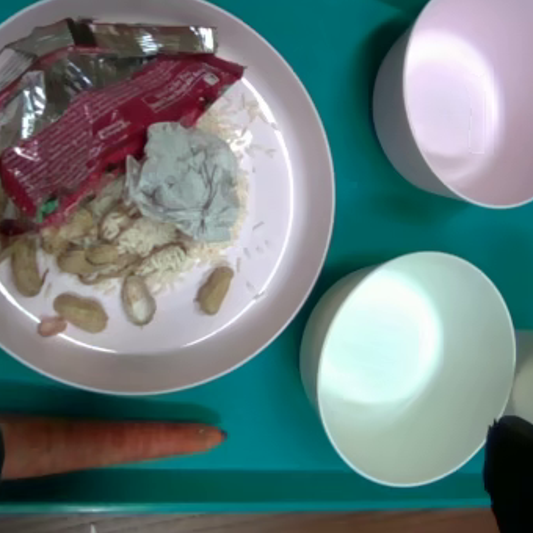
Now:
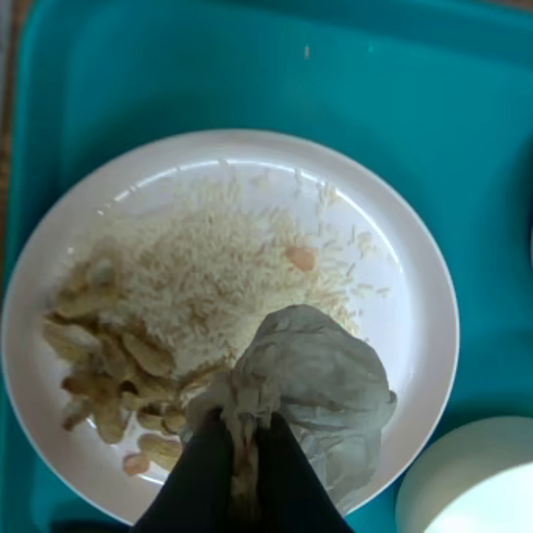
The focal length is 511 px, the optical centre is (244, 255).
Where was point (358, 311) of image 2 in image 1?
[251, 169]
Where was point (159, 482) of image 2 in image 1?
[75, 346]
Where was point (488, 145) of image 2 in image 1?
[334, 43]
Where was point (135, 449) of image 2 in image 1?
[51, 312]
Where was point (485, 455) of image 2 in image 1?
[366, 272]
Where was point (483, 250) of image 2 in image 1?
[341, 125]
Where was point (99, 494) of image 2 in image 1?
[15, 348]
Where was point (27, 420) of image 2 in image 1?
out of view
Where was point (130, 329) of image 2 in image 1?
hidden
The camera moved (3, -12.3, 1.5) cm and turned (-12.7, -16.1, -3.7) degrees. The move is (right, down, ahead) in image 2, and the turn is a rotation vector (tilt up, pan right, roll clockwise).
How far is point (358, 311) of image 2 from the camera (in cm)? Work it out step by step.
Same point in image 1: (251, 169)
Lens distortion: small
With the camera's turn undone = (251, 169) rotated by (12.7, 16.1, 3.7) degrees = (416, 44)
Disparity in y = 44 - 311 = -267 px
Pixels from centre = 44 - 255 = -211 px
Depth = (focal length · move down - pixels from centre · move ahead) / disparity = (511 · (-12.3) - (-211) · 1.5) / (-267) = (-6285.3 - (-316.5)) / (-267) = -5968.8 / (-267) = 22.4 cm
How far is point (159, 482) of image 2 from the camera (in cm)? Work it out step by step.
Same point in image 1: (75, 346)
Lens distortion: small
With the camera's turn undone = (75, 346) rotated by (12.7, 16.1, 3.7) degrees = (224, 224)
Disparity in y = 224 - 482 = -258 px
Pixels from centre = 224 - 255 = -31 px
Depth = (focal length · move down - pixels from centre · move ahead) / disparity = (511 · (-12.3) - (-31) · 1.5) / (-258) = (-6285.3 - (-46.5)) / (-258) = -6238.8 / (-258) = 24.2 cm
